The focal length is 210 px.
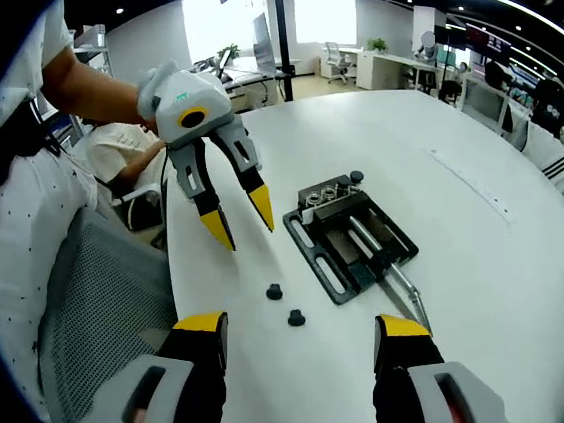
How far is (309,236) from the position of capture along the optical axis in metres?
0.285

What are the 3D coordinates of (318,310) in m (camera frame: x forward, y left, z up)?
(0.218, -0.040, -0.112)

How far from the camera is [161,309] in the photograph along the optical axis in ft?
0.761

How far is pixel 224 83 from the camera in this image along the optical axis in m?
0.681

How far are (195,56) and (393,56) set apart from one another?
12.421 ft

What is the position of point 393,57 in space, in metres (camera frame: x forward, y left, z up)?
(2.617, -1.911, 2.751)

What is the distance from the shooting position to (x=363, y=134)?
482 millimetres

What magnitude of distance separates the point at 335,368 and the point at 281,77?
838mm

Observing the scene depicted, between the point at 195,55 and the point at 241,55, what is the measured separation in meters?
0.925

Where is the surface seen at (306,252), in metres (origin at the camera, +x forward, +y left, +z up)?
(0.266, -0.031, -0.052)

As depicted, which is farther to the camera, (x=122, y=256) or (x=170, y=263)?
(x=170, y=263)

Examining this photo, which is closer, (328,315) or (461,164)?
(328,315)

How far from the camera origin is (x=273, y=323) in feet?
0.699

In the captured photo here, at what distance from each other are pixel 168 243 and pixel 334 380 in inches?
11.96

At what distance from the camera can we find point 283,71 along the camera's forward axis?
76.5cm

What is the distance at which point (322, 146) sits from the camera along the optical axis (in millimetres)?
453

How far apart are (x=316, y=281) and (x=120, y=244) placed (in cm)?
26.9

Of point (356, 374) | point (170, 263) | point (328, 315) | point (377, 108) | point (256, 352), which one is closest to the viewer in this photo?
point (356, 374)

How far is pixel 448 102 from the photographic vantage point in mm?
2573

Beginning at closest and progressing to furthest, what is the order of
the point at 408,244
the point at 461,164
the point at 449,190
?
the point at 408,244
the point at 449,190
the point at 461,164

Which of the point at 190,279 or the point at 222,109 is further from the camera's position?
the point at 190,279

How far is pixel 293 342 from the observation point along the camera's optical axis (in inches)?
7.70

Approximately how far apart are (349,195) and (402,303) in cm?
15.6
